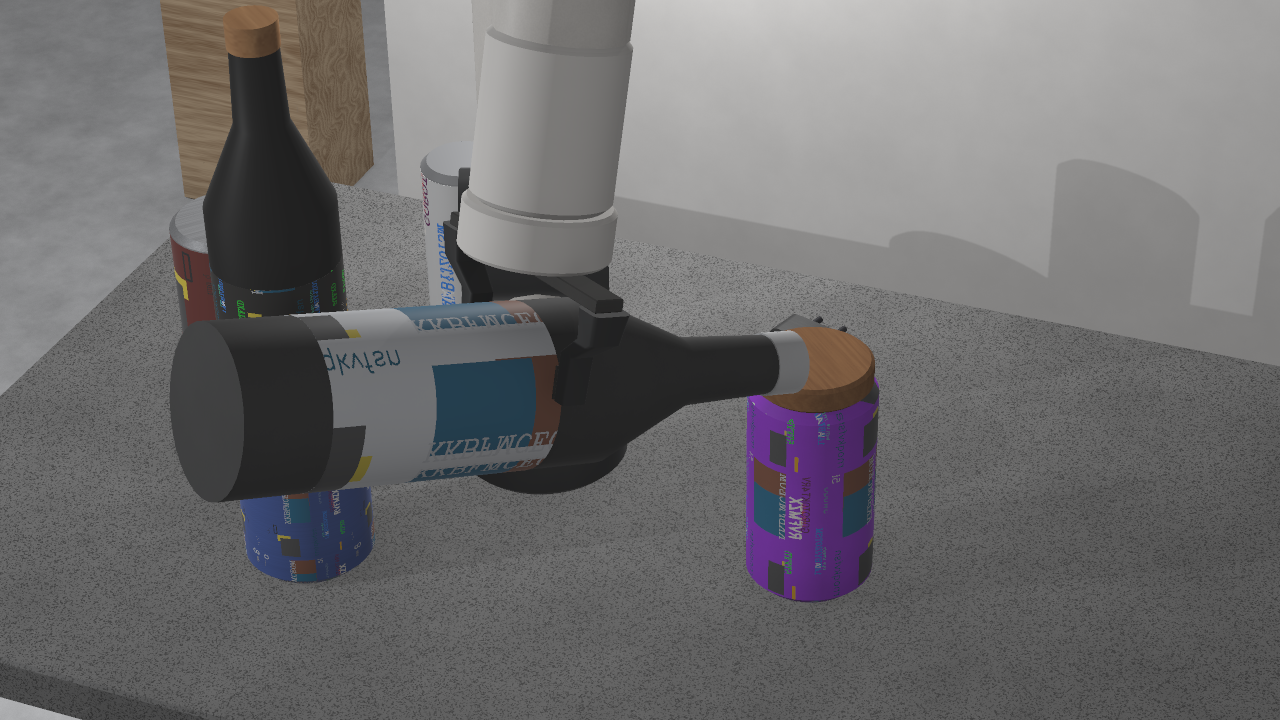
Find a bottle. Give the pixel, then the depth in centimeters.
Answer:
(435, 393), 112.5 centimeters

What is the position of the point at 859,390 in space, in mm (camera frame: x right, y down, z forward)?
(117, 16, 1424)

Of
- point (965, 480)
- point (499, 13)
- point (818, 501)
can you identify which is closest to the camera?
point (499, 13)

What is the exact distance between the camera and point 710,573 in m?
1.52

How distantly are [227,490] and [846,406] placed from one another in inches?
16.99

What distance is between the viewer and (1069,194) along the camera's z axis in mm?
1968

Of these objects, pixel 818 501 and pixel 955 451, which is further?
pixel 955 451

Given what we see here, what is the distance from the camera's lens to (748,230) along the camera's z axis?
6.871ft

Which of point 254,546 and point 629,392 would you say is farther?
point 254,546

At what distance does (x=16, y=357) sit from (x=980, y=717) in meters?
1.73

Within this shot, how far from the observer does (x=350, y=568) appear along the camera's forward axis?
1516 millimetres

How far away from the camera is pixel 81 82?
344.4 cm

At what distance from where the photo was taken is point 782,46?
6.546 feet

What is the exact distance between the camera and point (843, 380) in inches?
55.97

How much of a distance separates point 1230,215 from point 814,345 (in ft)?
1.93

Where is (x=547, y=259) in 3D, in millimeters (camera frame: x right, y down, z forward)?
(-39, -43, 1136)

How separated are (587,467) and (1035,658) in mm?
295

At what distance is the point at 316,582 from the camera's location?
1.52 meters
